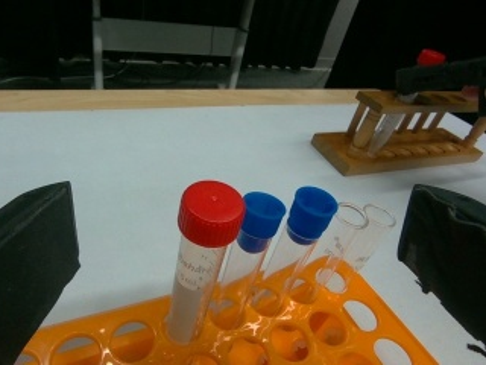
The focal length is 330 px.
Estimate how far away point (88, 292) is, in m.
0.206
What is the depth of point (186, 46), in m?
1.742
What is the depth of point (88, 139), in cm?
33.6
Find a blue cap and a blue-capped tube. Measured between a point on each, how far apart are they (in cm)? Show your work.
Blue cap: pixel (315, 206), depth ~ 12.8 cm
Blue-capped tube: pixel (266, 209), depth ~ 12.1 cm
Difference across the image ~ 2.0 cm
Depth difference = 12.8 - 12.1 = 0.7 cm
Distance = sqrt(difference across the image**2 + depth difference**2) = sqrt(2.0**2 + 0.7**2) = 2.1 cm
